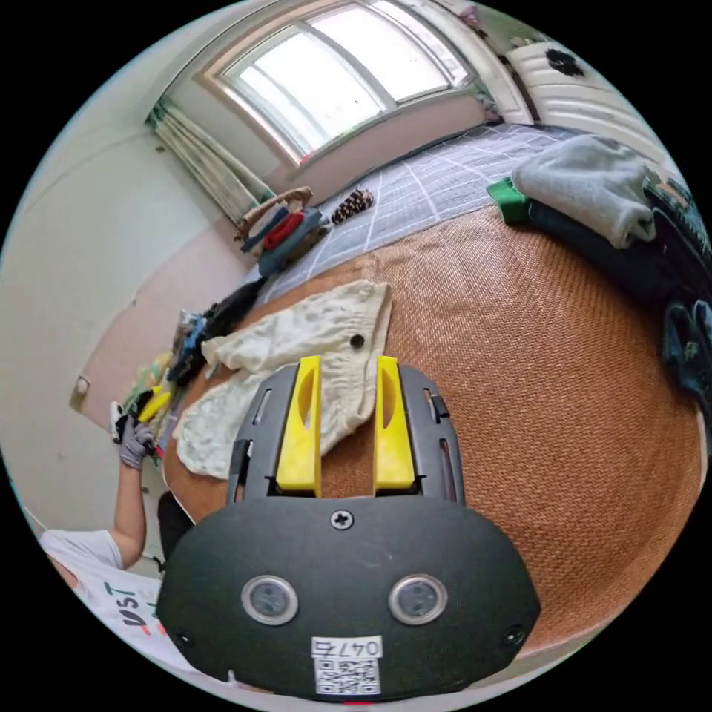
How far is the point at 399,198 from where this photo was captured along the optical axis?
0.866 meters

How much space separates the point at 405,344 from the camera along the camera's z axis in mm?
359

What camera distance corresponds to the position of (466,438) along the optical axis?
226mm

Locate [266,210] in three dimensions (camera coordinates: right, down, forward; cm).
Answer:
(-48.9, -81.0, 87.3)

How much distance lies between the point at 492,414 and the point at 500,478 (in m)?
0.078

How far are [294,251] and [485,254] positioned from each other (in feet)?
3.299

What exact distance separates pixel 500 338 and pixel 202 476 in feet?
2.556

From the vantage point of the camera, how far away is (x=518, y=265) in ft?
0.987

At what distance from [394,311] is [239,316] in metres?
0.948

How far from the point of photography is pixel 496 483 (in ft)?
0.587

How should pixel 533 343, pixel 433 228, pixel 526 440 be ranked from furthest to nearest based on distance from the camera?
1. pixel 433 228
2. pixel 533 343
3. pixel 526 440

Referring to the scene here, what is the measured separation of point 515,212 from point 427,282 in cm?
28.0

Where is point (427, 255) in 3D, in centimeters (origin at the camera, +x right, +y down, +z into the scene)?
(17.0, -26.7, 46.4)

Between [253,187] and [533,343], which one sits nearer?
[533,343]

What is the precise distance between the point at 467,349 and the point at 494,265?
0.668 feet

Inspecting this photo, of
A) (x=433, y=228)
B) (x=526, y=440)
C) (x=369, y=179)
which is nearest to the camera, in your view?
(x=526, y=440)

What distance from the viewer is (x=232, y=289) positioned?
2133 mm

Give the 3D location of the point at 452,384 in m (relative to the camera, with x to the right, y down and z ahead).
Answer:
(0.130, 0.029, 0.274)

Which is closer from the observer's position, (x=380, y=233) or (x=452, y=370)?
(x=452, y=370)

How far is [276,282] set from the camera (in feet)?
3.323

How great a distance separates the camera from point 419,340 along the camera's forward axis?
0.349m

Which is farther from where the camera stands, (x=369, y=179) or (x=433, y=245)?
(x=369, y=179)

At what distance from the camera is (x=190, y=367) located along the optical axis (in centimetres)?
99.5
